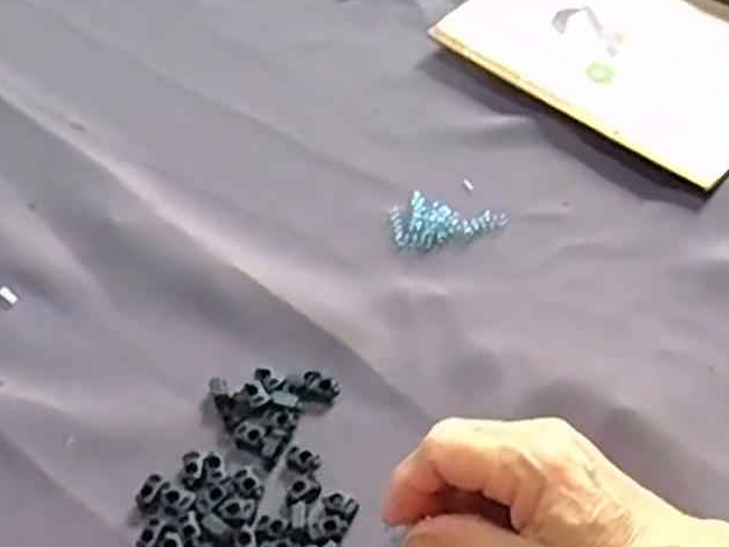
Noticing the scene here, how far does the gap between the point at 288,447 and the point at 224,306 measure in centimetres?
8.9

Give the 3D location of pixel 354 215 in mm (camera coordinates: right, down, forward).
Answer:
(-4, -32, 489)

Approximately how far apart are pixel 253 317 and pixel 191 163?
0.121 metres

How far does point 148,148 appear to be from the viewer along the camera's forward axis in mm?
539

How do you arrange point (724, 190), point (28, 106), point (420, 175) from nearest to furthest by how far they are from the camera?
point (724, 190)
point (420, 175)
point (28, 106)

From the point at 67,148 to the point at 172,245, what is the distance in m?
0.108

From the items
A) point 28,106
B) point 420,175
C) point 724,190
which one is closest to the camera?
point 724,190

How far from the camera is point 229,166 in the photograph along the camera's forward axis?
20.51 inches

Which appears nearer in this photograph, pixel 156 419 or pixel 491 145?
pixel 156 419

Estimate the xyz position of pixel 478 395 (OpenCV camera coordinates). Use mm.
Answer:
(54, 57, 409)

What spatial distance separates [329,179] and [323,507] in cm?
19.8

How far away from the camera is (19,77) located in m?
0.600

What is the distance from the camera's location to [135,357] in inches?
17.86

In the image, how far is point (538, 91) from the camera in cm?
51.7

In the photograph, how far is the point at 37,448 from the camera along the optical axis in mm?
430

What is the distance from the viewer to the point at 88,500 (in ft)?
1.349

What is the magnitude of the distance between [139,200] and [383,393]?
7.41 inches

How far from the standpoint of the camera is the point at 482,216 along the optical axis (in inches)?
18.50

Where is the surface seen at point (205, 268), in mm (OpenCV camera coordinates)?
(-79, -3, 476)

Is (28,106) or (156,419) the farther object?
(28,106)

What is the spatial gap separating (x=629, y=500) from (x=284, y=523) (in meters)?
0.149

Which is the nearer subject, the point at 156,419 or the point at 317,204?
the point at 156,419

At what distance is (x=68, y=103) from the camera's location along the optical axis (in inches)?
22.75
